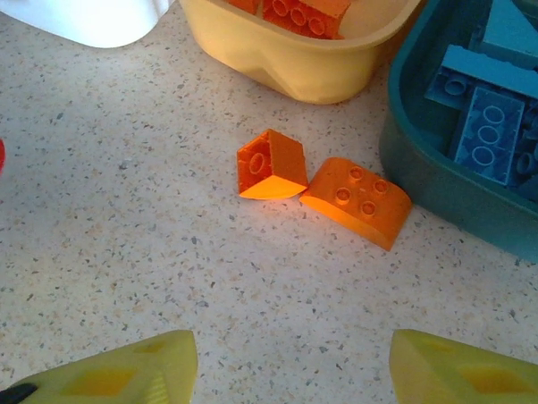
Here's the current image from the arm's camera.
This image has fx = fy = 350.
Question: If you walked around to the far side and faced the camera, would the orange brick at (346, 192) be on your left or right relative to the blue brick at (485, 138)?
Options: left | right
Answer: right

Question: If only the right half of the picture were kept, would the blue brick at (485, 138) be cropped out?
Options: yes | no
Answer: no

